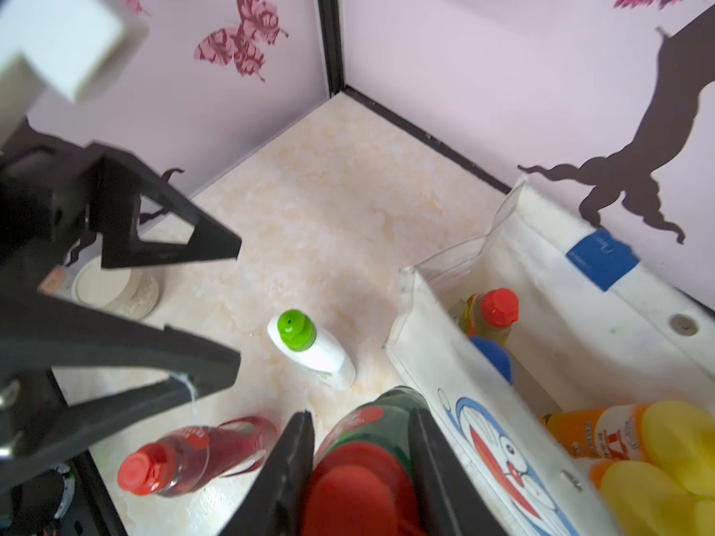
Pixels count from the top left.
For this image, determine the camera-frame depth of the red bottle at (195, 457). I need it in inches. The red bottle at (195, 457) sits about 9.6 in away.
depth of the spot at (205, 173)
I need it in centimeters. Approximately 62.6 cm.
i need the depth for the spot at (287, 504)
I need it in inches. Approximately 2.5 in.
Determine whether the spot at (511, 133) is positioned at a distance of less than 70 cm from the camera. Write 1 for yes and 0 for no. 1
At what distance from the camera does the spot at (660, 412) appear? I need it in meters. The camera is 0.215 m from the spot at (660, 412).
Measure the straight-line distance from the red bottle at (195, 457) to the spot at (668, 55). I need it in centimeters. Around 61.3 cm, point to point.
